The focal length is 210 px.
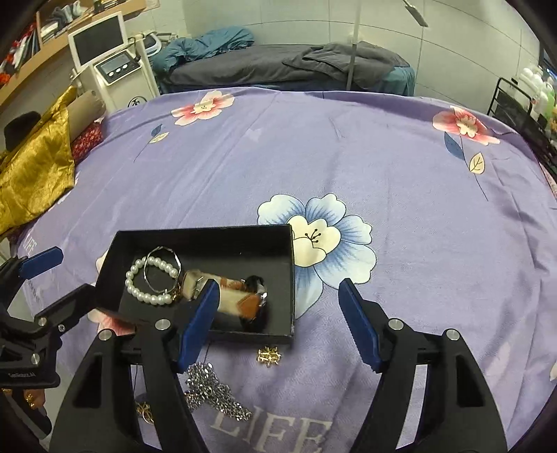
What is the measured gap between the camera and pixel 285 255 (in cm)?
21.0

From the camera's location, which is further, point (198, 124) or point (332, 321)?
point (198, 124)

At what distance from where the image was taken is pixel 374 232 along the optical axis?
21.0 centimetres

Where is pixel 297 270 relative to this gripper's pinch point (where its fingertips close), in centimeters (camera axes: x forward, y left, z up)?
(6.8, -1.8, -0.6)

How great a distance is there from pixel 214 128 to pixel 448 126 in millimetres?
475

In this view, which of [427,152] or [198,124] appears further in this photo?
[198,124]

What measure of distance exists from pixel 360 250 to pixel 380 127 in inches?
10.00

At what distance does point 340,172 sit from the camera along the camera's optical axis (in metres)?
0.271

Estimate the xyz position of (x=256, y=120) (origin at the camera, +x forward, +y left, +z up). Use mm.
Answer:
(387, 42, 209)

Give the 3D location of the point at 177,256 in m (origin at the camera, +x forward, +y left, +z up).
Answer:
(0.216, 0.110, -0.034)

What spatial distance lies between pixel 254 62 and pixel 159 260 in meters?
0.941

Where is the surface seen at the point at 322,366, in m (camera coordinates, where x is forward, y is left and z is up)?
(0.140, -0.035, -0.110)

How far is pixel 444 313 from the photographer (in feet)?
0.459

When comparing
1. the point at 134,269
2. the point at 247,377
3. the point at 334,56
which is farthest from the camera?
the point at 334,56

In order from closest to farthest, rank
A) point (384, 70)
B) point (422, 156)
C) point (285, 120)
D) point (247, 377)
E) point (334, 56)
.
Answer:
point (247, 377), point (422, 156), point (285, 120), point (384, 70), point (334, 56)

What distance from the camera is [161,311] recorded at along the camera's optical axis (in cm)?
18.1

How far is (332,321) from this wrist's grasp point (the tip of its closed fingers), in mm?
70

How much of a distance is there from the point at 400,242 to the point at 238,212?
0.618ft

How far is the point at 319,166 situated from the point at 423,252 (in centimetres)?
17.5

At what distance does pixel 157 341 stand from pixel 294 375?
12.0cm

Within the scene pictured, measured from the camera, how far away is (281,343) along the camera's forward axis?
0.151m

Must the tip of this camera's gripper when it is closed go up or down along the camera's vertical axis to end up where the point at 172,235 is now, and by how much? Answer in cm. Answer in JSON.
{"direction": "up", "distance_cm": 2.7}

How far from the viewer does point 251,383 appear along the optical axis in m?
0.141

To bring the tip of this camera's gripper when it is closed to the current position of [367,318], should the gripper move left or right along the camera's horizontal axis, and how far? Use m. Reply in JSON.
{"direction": "right", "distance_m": 0.037}

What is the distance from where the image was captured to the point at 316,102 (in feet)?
1.323

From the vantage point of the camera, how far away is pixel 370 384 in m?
0.122
